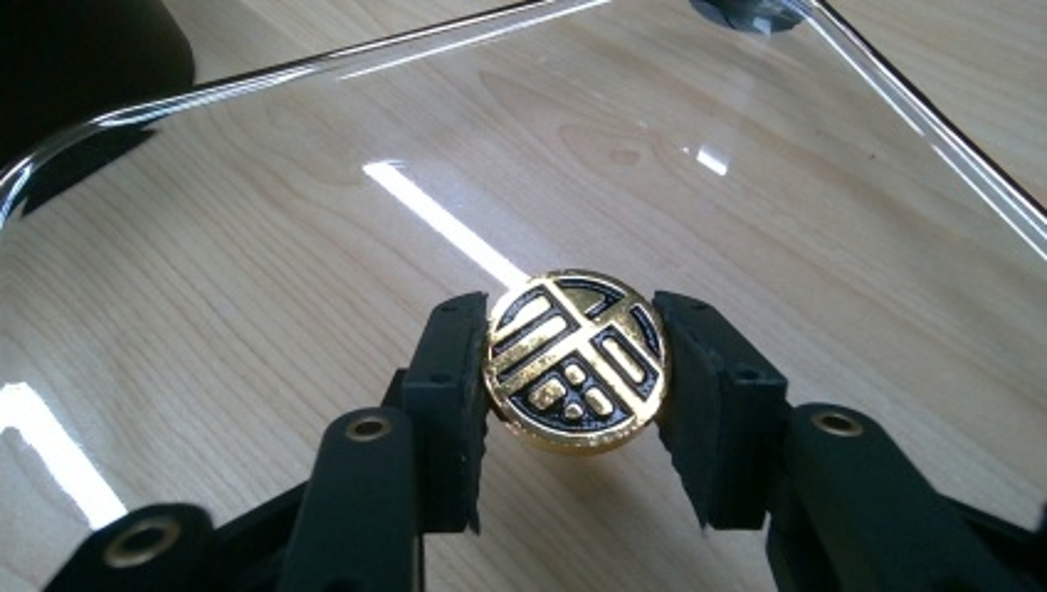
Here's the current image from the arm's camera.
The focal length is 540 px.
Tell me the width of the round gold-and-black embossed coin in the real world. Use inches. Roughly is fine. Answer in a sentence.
The width of the round gold-and-black embossed coin is 1 in.
